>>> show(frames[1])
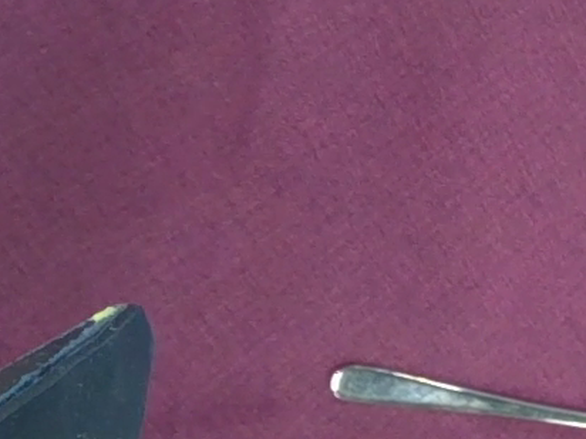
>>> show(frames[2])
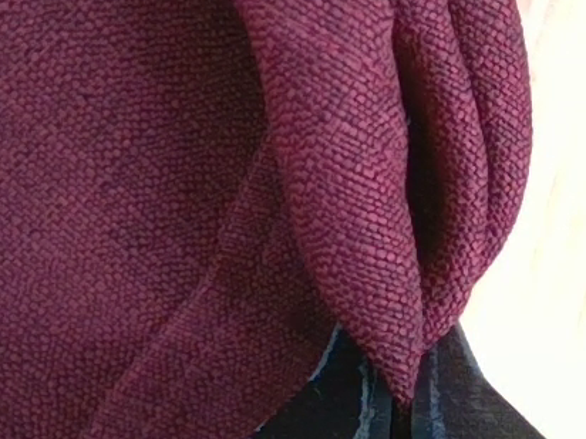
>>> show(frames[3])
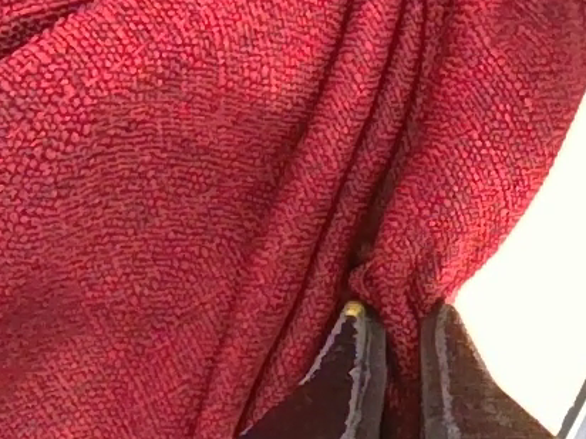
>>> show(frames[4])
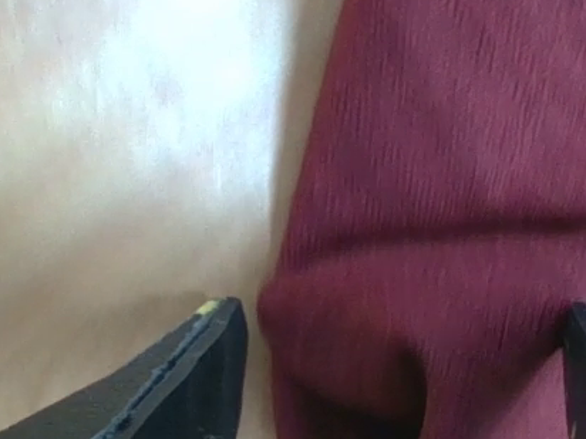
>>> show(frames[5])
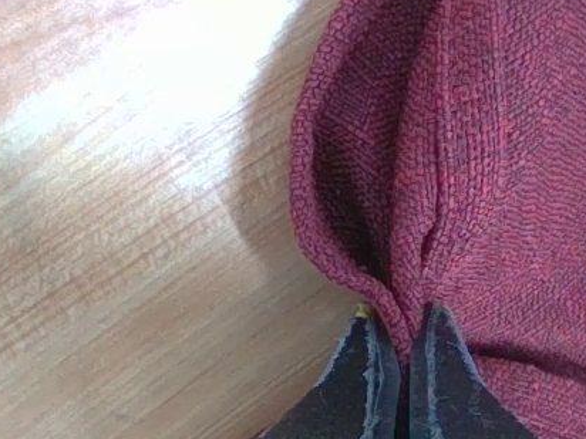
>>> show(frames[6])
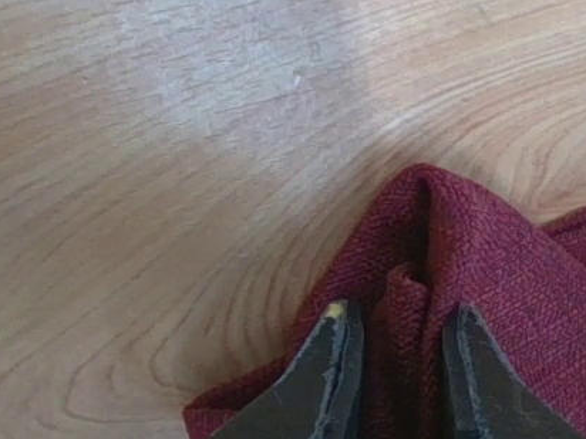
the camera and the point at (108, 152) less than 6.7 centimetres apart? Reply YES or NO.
NO
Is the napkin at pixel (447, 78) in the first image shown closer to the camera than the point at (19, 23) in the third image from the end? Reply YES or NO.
NO
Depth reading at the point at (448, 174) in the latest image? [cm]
Around 15.4 centimetres
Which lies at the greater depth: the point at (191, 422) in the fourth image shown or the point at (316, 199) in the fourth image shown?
The point at (316, 199) in the fourth image shown
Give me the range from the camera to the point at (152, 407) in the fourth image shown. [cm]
Around 10.2 centimetres
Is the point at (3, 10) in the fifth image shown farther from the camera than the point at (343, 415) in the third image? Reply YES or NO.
YES
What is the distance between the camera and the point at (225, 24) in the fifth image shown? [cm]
Around 13.1 centimetres
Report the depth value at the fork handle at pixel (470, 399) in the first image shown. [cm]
Around 30.1 centimetres
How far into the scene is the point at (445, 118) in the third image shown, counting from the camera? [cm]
Around 13.2 centimetres
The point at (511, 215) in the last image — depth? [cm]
Around 16.0 centimetres
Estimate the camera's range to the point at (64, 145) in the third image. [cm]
Around 11.6 centimetres
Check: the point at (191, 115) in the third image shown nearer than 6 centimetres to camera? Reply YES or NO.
NO
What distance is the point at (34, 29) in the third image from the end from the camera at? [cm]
Around 13.8 centimetres
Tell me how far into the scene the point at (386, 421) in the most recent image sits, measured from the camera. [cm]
Around 14.4 centimetres
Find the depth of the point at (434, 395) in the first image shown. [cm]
Around 29.7 centimetres
